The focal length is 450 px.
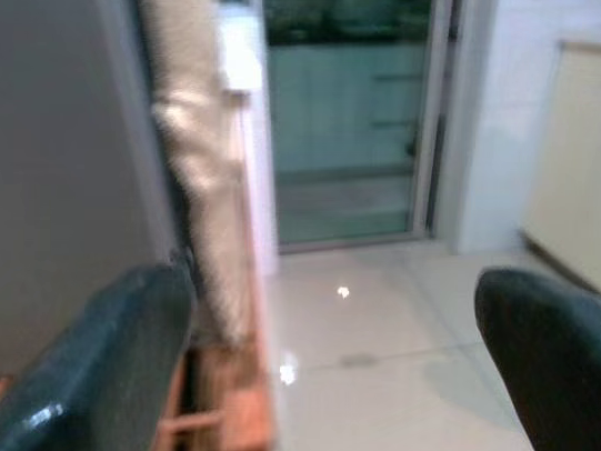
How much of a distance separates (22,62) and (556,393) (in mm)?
270

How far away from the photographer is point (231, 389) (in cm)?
33.5

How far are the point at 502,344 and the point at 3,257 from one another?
300mm

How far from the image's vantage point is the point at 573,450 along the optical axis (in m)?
0.068

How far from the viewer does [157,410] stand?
83mm

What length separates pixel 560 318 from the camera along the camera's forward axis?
0.072m

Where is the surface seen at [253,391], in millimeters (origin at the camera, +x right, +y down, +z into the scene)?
(-35, 125, 338)

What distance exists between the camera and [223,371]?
1.131 ft

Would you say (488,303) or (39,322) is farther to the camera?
(39,322)

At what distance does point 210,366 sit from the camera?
0.349 m

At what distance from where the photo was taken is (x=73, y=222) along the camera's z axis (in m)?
0.280

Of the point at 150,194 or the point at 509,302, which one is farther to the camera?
the point at 150,194

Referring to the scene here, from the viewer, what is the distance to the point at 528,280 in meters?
0.084

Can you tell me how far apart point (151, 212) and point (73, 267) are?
0.213 feet

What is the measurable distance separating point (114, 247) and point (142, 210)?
0.106 ft

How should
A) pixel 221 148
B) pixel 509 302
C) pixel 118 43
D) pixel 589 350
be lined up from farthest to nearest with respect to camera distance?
pixel 221 148 → pixel 118 43 → pixel 509 302 → pixel 589 350

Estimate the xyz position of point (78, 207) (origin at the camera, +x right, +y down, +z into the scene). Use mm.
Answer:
(-135, -11, 276)

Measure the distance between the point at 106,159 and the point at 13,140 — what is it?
48 millimetres

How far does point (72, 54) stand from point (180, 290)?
200 millimetres

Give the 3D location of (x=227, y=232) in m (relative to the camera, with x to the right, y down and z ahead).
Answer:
(-0.052, 0.005, 0.325)

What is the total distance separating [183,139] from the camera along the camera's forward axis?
27.2 cm

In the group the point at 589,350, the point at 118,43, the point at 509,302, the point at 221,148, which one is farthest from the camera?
the point at 221,148

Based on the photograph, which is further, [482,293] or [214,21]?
[214,21]
